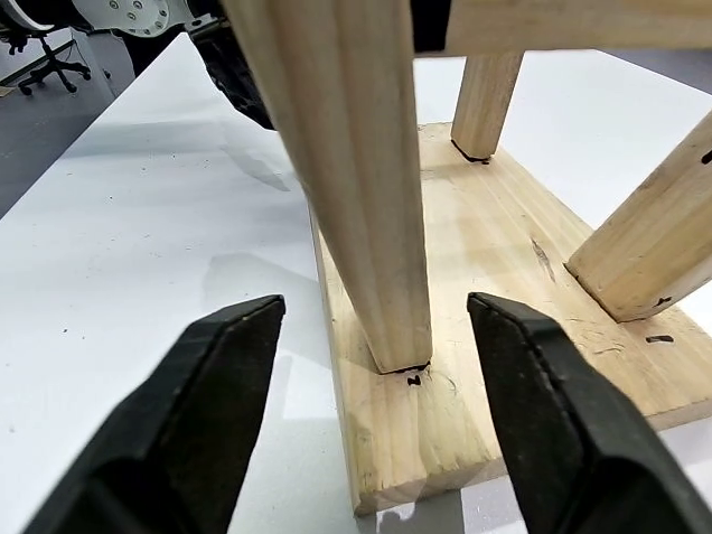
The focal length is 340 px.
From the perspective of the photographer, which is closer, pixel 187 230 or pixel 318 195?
pixel 318 195

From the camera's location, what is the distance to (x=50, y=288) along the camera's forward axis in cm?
18.2

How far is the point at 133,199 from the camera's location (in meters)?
0.246

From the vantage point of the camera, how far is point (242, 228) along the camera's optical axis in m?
0.224

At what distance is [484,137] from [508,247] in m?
0.101

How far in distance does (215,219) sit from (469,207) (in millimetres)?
163

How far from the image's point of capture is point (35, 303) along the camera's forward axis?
0.572 ft

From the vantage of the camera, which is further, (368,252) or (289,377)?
(289,377)

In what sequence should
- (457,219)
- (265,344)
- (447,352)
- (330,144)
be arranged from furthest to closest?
(457,219), (447,352), (265,344), (330,144)

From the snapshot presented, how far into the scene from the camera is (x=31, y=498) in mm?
111

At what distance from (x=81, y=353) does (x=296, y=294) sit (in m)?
0.097

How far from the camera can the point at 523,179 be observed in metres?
0.221

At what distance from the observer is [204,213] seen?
0.775 feet

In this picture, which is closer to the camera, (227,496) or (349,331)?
(227,496)

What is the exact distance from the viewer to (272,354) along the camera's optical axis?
93 mm

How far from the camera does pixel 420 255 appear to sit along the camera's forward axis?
0.080m

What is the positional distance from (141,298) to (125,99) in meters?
0.335

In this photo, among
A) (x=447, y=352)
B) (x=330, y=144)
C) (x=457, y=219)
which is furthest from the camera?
(x=457, y=219)

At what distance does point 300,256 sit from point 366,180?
0.144 meters

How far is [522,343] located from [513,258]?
0.353ft

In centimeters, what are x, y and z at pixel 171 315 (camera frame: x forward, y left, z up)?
(16.9, 9.0, -2.4)

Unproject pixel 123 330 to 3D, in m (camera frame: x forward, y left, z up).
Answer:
(0.162, 0.109, -0.030)

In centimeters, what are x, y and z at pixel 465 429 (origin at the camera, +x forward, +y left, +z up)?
(10.3, -3.4, -5.1)
